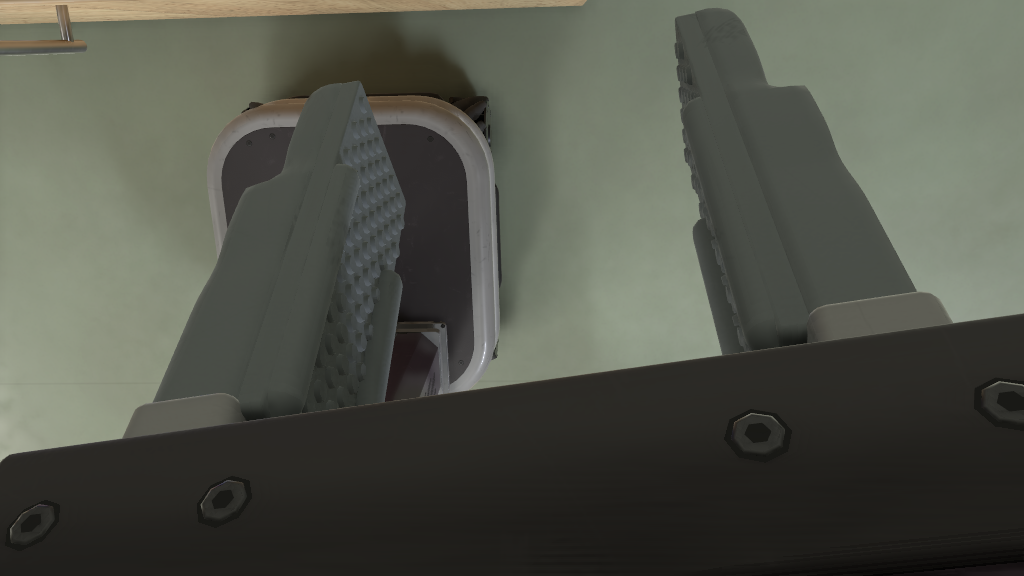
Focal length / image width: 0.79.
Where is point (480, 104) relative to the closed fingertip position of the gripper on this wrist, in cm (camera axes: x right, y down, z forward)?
(-5.1, -24.8, 109.2)

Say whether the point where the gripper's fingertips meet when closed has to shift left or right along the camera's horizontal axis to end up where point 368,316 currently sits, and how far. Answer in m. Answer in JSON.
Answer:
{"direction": "left", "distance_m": 0.026}

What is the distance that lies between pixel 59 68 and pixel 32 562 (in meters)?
1.52

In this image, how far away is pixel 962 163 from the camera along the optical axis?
4.338 feet

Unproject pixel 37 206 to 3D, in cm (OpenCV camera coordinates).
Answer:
(-82.9, -14.2, 142.6)

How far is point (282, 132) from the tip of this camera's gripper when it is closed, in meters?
1.03

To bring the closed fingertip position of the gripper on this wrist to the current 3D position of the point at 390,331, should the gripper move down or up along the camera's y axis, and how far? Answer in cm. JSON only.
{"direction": "down", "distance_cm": 3.8}

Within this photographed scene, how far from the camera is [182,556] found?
6.4 centimetres

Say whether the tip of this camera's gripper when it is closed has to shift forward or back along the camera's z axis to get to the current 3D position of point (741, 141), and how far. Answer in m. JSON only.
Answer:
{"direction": "back", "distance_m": 0.044}

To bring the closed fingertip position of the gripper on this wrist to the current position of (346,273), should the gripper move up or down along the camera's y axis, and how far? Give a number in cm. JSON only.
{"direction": "down", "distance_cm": 2.9}

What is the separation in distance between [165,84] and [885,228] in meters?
1.22

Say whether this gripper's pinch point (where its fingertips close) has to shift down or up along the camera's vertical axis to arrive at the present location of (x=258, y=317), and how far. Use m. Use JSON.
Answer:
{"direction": "down", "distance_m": 0.035}

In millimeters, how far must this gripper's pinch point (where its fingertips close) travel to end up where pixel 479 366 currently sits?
1070

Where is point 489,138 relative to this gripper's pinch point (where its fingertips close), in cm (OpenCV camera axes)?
(-3.8, -20.1, 112.1)

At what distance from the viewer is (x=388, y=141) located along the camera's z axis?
111.4cm

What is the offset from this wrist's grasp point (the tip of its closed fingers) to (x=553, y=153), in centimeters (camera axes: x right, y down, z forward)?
(6.6, -19.1, 120.2)

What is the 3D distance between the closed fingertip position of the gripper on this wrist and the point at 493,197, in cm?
106.5

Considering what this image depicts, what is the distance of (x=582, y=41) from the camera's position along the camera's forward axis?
129.7 cm

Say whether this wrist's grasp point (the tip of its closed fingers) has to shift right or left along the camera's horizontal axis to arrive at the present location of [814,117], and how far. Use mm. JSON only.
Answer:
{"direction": "right", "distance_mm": 36}

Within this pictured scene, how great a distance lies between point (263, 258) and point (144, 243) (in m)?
1.46
